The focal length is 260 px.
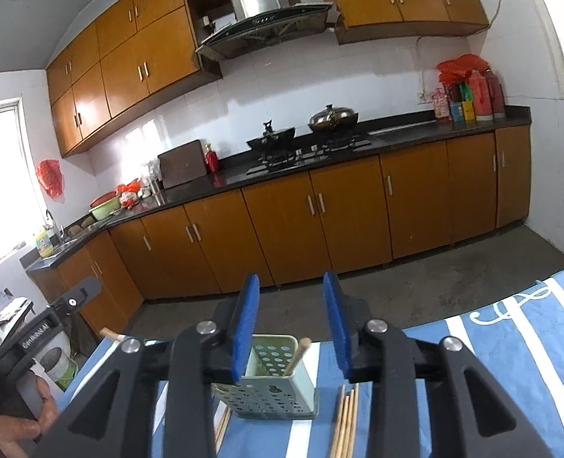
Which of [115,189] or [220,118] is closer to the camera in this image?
[220,118]

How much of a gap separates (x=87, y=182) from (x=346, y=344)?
272.6 centimetres

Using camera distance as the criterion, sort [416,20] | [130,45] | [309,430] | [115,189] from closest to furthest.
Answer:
[309,430], [416,20], [130,45], [115,189]

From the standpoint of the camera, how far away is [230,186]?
135.2cm

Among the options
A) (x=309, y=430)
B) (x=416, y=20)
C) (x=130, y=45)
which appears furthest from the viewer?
(x=130, y=45)

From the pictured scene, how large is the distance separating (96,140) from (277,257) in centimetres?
191.6

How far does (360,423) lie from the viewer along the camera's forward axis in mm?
261

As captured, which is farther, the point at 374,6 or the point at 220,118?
the point at 220,118

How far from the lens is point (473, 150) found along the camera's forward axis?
109.4 centimetres

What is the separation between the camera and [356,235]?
55.01 inches

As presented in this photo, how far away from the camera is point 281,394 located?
0.850 ft

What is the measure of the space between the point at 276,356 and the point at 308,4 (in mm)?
1524

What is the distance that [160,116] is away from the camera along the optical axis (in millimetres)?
1759

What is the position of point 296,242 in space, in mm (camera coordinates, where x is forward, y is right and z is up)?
(1451, 80, -76)

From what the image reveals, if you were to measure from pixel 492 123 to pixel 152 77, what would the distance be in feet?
7.07

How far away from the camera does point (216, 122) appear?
1.74 metres

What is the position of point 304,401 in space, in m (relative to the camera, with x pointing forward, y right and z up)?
(0.267, 0.026, -0.218)

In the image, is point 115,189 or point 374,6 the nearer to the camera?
point 374,6

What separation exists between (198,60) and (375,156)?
3.905 ft

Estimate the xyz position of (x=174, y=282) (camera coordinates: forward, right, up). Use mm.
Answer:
(1691, -768, -385)

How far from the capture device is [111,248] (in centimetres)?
159.1

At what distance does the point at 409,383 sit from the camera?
57 millimetres

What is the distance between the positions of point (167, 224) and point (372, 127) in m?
1.52
